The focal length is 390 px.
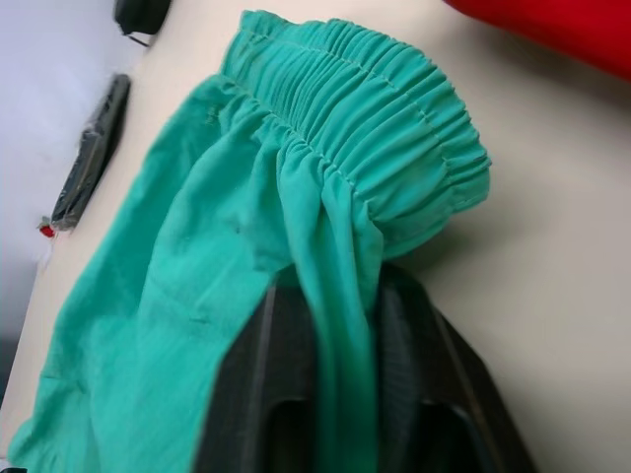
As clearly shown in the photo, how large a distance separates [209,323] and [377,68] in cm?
8.6

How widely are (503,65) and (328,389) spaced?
7.8 cm

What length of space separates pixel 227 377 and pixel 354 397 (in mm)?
21

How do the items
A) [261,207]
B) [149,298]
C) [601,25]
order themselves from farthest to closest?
[149,298] → [261,207] → [601,25]

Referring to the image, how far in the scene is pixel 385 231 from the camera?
0.079m

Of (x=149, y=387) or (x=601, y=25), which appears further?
(x=149, y=387)

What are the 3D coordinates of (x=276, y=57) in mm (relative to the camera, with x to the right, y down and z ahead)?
(-12, -53, 117)

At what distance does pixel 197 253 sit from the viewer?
5.31 inches

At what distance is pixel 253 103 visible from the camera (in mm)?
124

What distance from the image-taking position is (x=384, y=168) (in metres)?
0.077

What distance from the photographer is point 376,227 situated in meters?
0.076

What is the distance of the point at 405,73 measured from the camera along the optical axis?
8.0cm

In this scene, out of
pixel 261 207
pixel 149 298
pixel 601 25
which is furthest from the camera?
pixel 149 298

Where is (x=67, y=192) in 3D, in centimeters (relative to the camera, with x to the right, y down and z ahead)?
(-36.4, -5.9, 55.8)

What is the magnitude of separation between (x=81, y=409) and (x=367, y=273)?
0.201 m

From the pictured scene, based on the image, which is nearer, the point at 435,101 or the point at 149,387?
the point at 435,101

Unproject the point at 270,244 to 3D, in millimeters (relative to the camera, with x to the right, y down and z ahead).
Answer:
(-12, 3, 102)

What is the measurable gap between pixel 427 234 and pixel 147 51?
58.1 cm

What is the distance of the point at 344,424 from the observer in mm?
63

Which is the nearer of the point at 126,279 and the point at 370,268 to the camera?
the point at 370,268

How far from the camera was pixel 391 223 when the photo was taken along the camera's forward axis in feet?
0.256

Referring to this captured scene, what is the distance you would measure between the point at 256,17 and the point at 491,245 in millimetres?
111

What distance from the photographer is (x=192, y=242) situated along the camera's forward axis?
0.139 m
